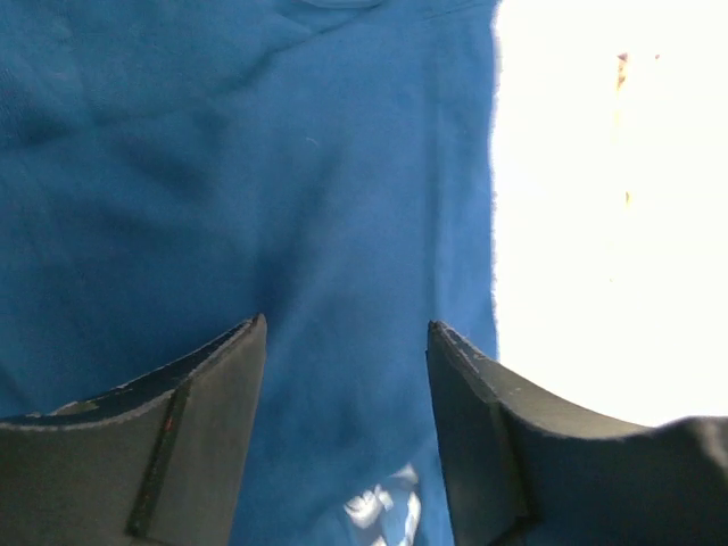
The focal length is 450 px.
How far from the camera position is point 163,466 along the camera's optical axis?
0.074m

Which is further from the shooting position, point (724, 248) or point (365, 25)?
point (724, 248)

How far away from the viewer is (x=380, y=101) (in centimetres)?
19.6

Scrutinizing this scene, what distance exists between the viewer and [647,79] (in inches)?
15.92

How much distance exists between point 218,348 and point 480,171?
19.4 cm

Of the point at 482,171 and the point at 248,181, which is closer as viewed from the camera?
the point at 248,181

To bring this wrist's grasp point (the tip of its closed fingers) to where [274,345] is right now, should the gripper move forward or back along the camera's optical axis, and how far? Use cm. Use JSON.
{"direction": "forward", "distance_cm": 2.3}

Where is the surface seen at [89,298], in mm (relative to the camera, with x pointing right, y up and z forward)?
(-79, -7, 128)

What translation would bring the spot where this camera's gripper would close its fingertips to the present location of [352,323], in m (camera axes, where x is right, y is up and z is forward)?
(0.001, -0.003, 0.049)

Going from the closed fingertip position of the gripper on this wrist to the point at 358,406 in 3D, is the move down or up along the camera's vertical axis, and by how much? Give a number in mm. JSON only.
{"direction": "down", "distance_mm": 42}

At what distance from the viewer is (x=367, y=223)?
199 mm

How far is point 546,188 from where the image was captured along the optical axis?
0.323 meters

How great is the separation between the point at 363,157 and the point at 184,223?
0.083 m

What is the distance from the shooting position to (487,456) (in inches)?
2.93

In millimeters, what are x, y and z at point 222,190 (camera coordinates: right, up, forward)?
(-48, 29, 151)

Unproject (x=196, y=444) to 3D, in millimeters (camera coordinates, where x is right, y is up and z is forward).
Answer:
(-33, -34, 88)

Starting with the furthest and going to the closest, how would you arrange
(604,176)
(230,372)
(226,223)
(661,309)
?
1. (661,309)
2. (604,176)
3. (226,223)
4. (230,372)

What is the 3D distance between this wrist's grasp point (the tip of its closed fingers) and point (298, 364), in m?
0.041

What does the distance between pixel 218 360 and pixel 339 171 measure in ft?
0.345

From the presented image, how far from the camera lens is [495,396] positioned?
84 mm

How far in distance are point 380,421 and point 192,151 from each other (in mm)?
146

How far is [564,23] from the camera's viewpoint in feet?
1.046

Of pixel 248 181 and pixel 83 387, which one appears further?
pixel 248 181

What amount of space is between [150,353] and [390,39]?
0.535 ft

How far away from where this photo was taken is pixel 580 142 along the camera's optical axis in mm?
356

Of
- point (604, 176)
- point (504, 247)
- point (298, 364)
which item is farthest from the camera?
point (604, 176)

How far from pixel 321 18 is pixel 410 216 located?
0.307 feet
